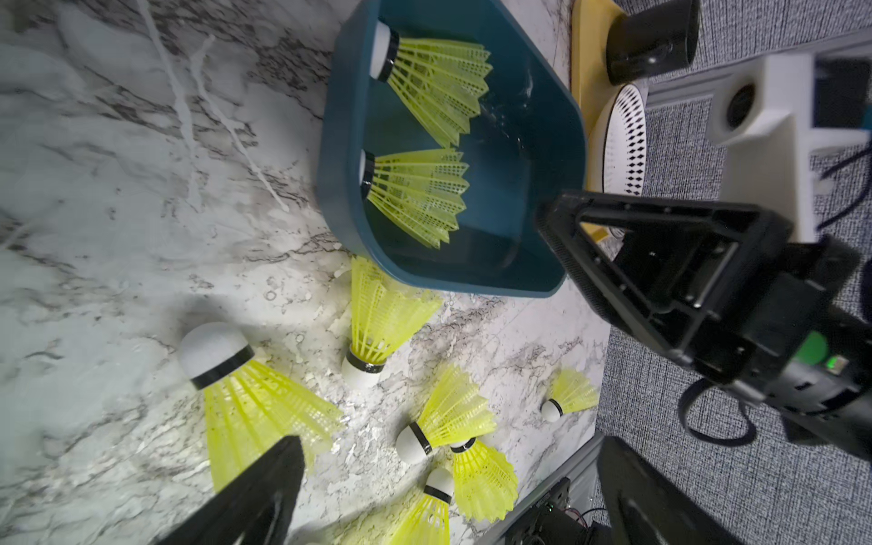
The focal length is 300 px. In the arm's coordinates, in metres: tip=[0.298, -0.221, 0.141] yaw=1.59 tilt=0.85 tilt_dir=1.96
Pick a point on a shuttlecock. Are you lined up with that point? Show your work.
Shuttlecock: at (261, 407)
Where the gripper would land if lowered straight down: (287, 339)
Offset right in the image ≈ -0.026 m
Offset up in the image ≈ -0.013 m
Image right, in the arm's axes = (cos(yaw), sin(yaw)) = (cos(1.59), sin(1.59)) = (-0.019, 1.000)
Image up, in the arm's axes = (-sin(yaw), cos(yaw)) = (-1.000, -0.019)
Move = offset right × image right + offset up × image up = -0.026 × (-0.019, 1.000) + (-0.013) × (-1.000, -0.019) = (0.013, -0.026) m
New position = tip + move = (0.298, -0.221) + (0.013, -0.026) = (0.311, -0.247) m
Length of the move = √(0.013² + (-0.026)²) = 0.029 m
Lined up (within 0.02 m)? 0.029 ≥ 0.02, so no
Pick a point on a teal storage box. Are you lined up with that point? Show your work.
Teal storage box: at (522, 146)
Where the gripper would land if lowered straight down: (287, 339)
Offset right in the image ≈ 0.239 m
Offset up in the image ≈ 0.131 m
Image right, in the arm's axes = (cos(yaw), sin(yaw)) = (cos(1.59), sin(1.59)) = (-0.019, 1.000)
Image up, in the arm's axes = (-sin(yaw), cos(yaw)) = (-1.000, -0.019)
Move = offset right × image right + offset up × image up = 0.239 × (-0.019, 1.000) + 0.131 × (-1.000, -0.019) = (-0.136, 0.237) m
New position = tip + move = (0.298, -0.221) + (-0.136, 0.237) = (0.162, 0.016) m
Length of the move = √((-0.136)² + 0.237²) = 0.273 m
Lined up (within 0.02 m)? 0.273 ≥ 0.02, so no
